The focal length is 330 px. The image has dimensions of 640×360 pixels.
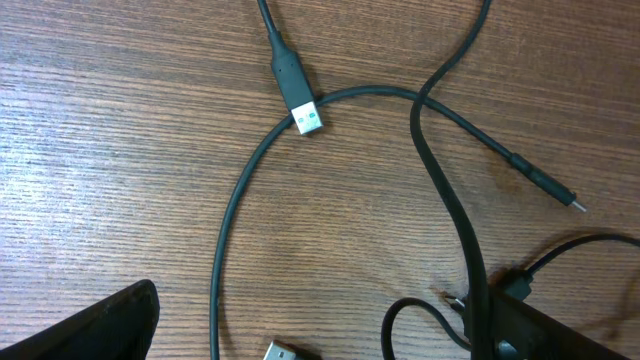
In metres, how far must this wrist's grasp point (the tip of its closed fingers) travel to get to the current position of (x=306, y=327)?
0.075

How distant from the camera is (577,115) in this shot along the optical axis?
7.44 inches

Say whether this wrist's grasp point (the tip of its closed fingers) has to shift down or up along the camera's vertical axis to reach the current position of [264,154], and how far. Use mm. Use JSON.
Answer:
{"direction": "up", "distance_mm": 47}

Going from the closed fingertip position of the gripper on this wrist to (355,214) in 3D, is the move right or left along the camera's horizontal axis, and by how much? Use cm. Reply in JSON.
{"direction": "right", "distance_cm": 2.0}

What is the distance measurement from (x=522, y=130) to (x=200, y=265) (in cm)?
18.8

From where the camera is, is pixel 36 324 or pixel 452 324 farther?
pixel 452 324

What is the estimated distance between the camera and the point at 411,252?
0.169 metres

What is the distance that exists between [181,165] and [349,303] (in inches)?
4.21

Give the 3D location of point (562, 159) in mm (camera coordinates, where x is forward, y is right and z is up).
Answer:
(186, 142, 11)

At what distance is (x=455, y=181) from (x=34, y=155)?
206 mm

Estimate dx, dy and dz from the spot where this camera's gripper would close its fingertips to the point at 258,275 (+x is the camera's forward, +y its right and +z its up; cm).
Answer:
(6.2, -2.8, -1.2)

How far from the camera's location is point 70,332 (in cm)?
6.3

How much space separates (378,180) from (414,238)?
0.118ft

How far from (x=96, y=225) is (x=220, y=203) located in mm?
56

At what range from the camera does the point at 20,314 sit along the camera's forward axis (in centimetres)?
14.1

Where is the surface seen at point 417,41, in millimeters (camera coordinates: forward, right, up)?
(177, 55, 75)

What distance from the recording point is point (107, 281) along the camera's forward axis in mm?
147

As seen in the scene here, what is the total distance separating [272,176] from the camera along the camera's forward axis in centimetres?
16.1

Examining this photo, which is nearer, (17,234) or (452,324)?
(17,234)

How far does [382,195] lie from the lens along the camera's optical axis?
169 millimetres

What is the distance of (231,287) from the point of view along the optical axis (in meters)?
0.155

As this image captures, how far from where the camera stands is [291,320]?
0.158 m

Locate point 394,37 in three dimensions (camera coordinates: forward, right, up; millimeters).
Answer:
(175, 42, 77)

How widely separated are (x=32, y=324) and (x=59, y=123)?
90 mm
